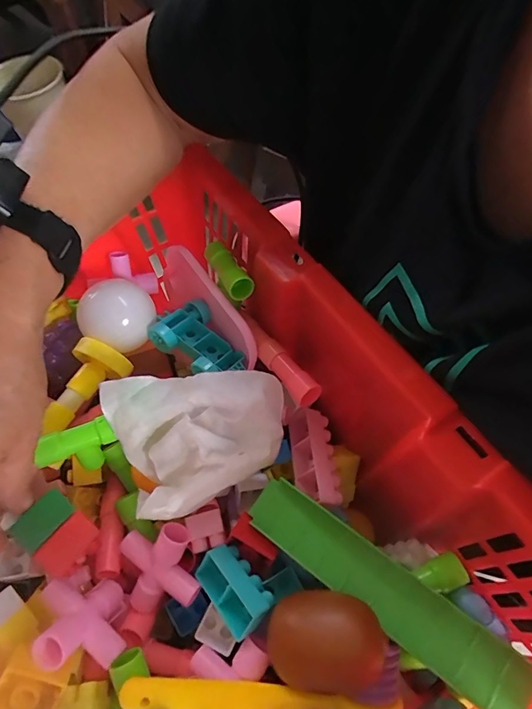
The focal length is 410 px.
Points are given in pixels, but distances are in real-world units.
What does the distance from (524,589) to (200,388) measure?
209mm

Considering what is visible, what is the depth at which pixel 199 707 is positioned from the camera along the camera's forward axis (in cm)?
21.4

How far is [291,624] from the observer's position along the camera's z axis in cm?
22.8

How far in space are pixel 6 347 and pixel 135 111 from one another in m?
0.179

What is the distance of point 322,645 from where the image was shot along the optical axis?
0.716 feet

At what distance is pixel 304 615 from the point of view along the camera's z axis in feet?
0.757

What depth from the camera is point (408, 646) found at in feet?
0.760

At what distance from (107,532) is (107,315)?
156 millimetres

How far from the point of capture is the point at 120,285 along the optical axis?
0.319 meters

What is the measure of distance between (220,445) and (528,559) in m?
0.177

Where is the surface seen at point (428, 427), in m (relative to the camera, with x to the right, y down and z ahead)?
(0.084, 0.038, 0.214)

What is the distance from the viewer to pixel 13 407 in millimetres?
199

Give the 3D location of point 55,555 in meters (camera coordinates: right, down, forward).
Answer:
(-0.120, 0.115, 0.235)

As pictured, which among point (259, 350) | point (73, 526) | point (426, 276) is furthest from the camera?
point (259, 350)

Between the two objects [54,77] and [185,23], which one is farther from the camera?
[54,77]

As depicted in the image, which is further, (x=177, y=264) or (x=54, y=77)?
(x=54, y=77)

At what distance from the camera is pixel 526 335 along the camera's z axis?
0.168m

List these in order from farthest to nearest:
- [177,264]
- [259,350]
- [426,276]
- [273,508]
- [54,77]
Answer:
[54,77], [177,264], [259,350], [273,508], [426,276]

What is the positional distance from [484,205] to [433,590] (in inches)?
8.56

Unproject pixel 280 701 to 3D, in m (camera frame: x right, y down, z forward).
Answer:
(0.008, 0.187, 0.222)

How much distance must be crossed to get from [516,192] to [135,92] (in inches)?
9.49

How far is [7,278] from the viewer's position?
0.675 feet

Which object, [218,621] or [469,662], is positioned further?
[218,621]
